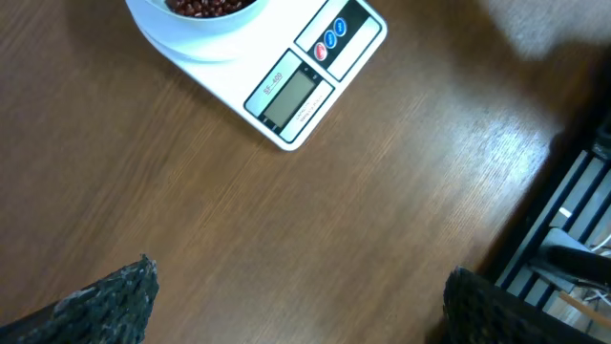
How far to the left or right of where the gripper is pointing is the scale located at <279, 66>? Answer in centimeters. left by 2.4 cm
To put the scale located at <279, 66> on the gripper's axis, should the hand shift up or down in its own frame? up
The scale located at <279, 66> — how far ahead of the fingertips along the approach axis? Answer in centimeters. 21.9 cm
